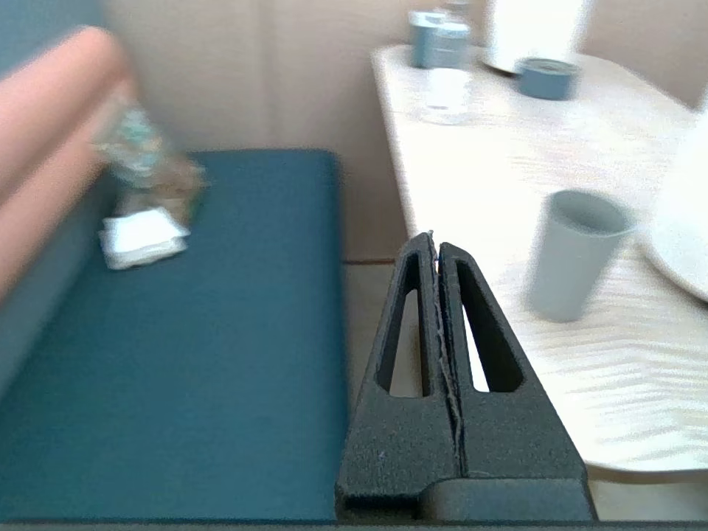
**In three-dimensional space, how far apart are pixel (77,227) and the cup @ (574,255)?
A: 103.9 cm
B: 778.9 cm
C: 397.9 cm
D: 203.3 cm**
A: 103.9 cm

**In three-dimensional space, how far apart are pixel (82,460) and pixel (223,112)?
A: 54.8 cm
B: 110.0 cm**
B: 110.0 cm

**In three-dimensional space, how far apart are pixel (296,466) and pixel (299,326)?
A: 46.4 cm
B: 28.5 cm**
B: 28.5 cm

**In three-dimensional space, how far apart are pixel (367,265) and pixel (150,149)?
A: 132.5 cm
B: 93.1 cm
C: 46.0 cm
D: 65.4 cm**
B: 93.1 cm

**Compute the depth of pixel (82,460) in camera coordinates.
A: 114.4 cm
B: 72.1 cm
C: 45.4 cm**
B: 72.1 cm

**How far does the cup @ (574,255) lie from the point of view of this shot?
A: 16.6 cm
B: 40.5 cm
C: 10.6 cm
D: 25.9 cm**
B: 40.5 cm

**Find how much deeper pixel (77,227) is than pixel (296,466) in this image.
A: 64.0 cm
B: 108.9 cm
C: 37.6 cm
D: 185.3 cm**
C: 37.6 cm

